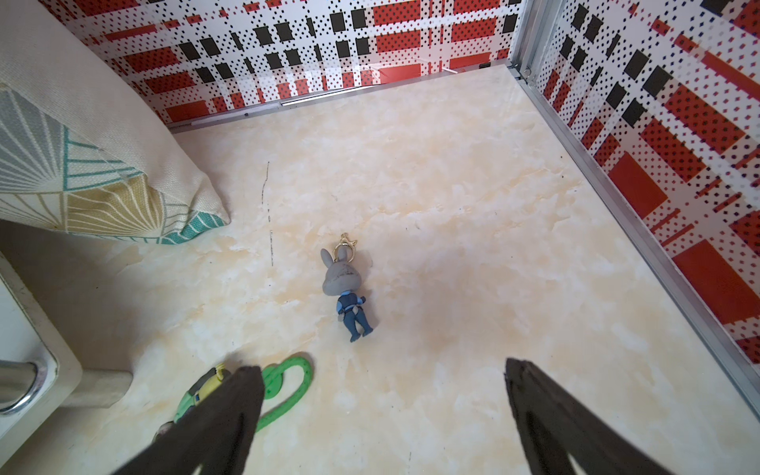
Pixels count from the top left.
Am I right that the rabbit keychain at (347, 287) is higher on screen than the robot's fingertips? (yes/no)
Yes
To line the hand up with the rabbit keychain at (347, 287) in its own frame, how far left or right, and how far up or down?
3.3 cm to the left, then 5.8 cm down
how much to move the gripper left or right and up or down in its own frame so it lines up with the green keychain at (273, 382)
9.1 cm to the left, then 11.3 cm down
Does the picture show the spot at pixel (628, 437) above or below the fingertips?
Below
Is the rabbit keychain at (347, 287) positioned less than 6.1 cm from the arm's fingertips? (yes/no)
No
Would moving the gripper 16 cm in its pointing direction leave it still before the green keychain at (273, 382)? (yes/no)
No
